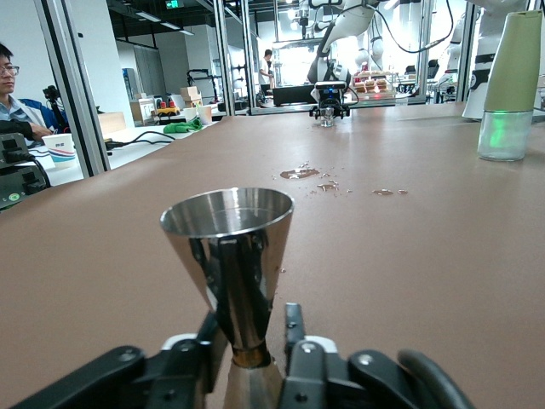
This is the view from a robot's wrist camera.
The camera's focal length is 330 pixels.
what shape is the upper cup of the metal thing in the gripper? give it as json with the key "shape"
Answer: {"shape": "cone"}
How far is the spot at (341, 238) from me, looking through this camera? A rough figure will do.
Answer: 348 mm
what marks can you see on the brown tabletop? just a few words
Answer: small wet splashes
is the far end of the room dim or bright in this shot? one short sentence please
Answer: the far end is bright, with some washed-out white areas.
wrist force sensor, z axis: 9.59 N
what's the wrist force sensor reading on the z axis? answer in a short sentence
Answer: the wrist force sensor reads 9.59 N on the z axis.
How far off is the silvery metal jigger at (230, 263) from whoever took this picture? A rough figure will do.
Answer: 104 mm
